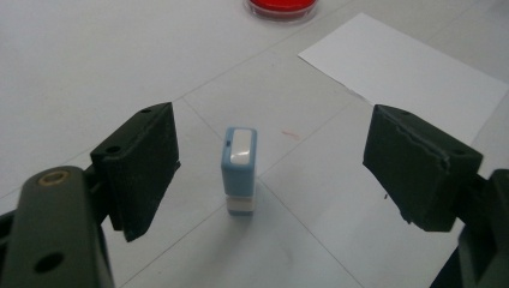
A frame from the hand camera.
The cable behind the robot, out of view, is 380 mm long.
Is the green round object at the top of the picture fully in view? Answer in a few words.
It's red, and it's cut off.
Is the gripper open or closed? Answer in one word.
Open
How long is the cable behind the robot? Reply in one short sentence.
The cable is 380 mm long.
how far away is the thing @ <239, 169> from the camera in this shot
11.1 cm.
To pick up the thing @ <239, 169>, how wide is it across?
1.3 cm.
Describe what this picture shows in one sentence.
A small blue and white block stands on a pale, lined surface between two dark gripper fingers, with a white sheet and part of a round red object further back.
